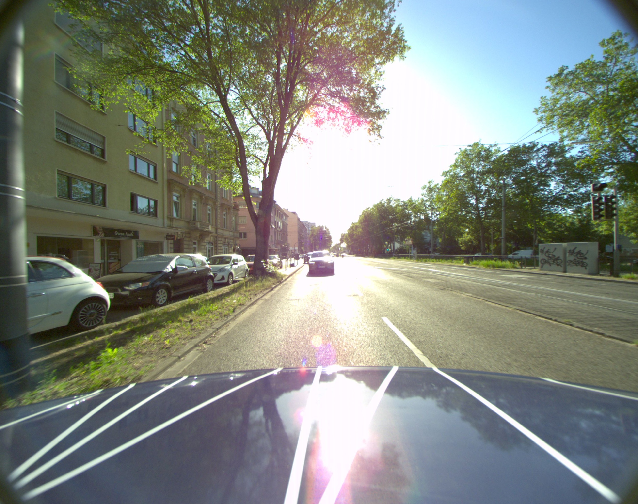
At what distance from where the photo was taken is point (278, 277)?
461 inches

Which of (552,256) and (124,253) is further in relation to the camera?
(124,253)

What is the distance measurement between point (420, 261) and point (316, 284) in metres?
20.6

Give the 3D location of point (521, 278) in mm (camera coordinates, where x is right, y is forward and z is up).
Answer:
(10084, 11199, -1211)

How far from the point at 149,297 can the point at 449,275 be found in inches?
541

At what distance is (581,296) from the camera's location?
6.86m

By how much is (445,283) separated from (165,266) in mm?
10556

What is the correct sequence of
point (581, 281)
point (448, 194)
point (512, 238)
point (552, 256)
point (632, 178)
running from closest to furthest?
point (581, 281), point (552, 256), point (632, 178), point (448, 194), point (512, 238)

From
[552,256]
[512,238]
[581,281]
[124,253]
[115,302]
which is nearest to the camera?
[115,302]

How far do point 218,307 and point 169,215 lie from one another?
51.0 ft

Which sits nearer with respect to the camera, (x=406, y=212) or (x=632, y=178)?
(x=632, y=178)

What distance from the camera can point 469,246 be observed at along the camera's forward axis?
6331 centimetres

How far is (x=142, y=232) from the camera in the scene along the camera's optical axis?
15521 mm

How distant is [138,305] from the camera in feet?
18.9

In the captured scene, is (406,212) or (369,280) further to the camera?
(406,212)

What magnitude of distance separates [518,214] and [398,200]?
45111mm

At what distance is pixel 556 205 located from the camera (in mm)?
23281

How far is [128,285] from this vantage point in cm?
571

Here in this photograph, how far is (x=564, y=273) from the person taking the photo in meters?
12.6

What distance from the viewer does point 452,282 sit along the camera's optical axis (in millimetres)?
9938

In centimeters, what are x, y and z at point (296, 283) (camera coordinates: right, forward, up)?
(-130, 1239, -159)

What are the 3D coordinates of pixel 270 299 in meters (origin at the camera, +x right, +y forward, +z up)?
(-1.78, 8.04, -1.63)

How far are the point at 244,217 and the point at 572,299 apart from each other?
4456 centimetres
